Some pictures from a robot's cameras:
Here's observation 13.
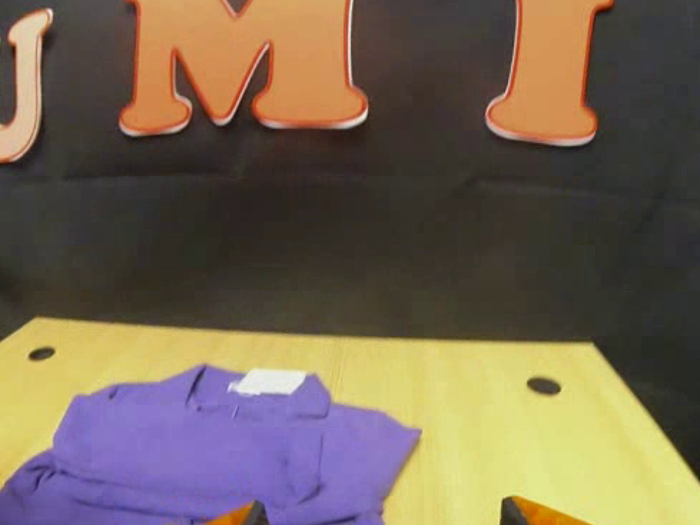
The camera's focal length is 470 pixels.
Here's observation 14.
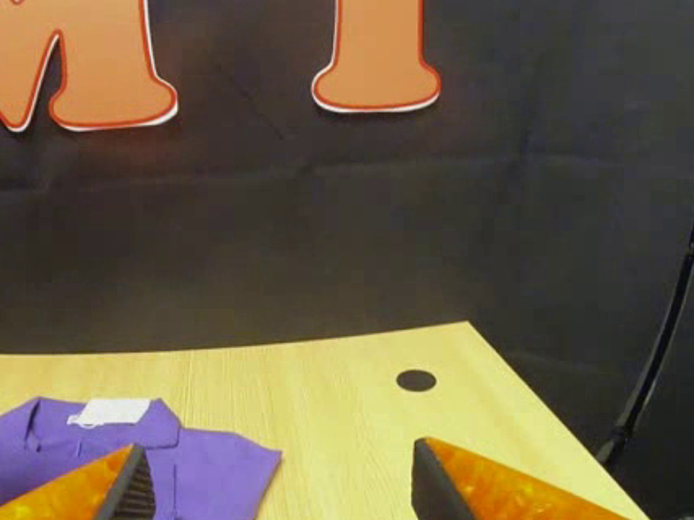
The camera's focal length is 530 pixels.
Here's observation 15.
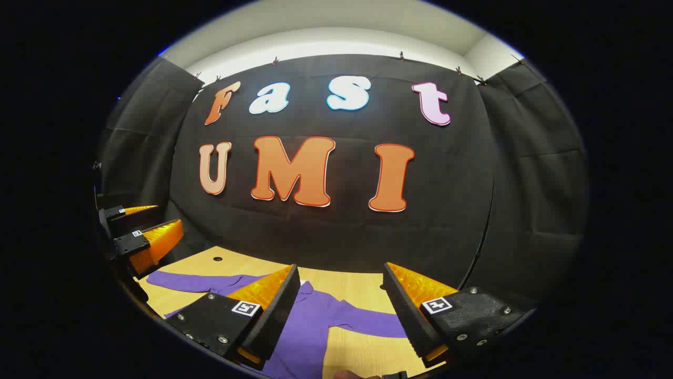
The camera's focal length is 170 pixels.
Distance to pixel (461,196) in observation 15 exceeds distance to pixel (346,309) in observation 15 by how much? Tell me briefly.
About 191 mm further away.
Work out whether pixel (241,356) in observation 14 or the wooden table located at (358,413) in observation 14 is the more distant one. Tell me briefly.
That's pixel (241,356) in observation 14.
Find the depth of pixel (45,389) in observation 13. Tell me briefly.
Around 552 mm.
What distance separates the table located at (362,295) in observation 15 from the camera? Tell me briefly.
Roughly 546 mm from the viewpoint.
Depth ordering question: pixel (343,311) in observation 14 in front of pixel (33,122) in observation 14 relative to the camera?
no
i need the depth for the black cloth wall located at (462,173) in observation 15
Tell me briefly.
604 mm or so.
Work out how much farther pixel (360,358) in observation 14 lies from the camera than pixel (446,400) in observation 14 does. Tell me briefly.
104 mm behind.
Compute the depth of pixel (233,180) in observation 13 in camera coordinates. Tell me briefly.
The camera is 627 mm from pixel (233,180) in observation 13.
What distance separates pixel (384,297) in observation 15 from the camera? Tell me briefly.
The camera is 525 mm from pixel (384,297) in observation 15.
